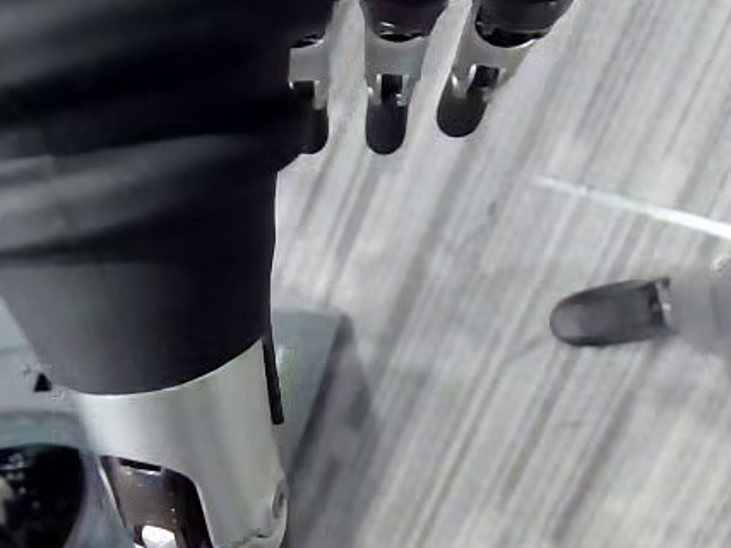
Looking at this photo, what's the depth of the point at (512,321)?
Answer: 0.683 m
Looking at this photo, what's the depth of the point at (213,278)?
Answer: 0.062 m
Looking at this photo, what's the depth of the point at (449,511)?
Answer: 0.689 m
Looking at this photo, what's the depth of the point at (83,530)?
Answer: 0.506 m
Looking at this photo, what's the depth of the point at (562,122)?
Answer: 0.683 m
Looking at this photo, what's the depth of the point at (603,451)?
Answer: 0.623 m
